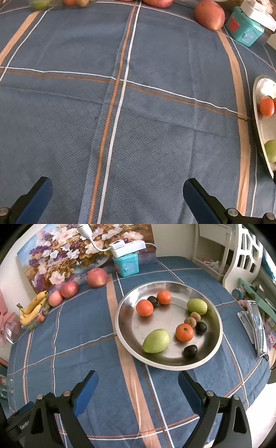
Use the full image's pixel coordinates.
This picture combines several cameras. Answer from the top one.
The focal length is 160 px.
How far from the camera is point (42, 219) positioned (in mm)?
120

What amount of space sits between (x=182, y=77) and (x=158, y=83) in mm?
45

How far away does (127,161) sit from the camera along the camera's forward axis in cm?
16.8

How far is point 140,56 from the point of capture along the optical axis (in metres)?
0.232

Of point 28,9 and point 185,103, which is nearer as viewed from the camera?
point 185,103

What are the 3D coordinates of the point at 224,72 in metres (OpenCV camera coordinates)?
(0.162, -0.076, 0.255)

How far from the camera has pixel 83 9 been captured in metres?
0.272

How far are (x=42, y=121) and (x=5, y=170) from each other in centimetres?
8.1

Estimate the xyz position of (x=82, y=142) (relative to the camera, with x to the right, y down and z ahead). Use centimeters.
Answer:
(-6.3, 3.4, 16.7)

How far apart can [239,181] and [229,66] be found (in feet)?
0.674

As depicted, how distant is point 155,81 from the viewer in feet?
0.713

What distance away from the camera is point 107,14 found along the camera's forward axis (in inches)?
10.65

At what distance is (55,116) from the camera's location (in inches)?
6.82

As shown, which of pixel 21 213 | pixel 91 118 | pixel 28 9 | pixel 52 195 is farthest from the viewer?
pixel 28 9

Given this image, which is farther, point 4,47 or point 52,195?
point 4,47

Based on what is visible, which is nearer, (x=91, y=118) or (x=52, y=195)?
(x=52, y=195)

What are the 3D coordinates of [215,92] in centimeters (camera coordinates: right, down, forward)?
(12.5, -3.4, 23.3)

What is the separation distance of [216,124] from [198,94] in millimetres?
50

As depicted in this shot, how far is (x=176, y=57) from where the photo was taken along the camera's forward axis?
0.805ft

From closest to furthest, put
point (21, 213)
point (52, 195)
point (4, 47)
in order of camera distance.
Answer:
point (21, 213)
point (52, 195)
point (4, 47)

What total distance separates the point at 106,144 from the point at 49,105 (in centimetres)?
9.0

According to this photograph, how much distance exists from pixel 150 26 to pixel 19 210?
1.035ft

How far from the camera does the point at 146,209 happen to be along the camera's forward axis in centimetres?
14.9
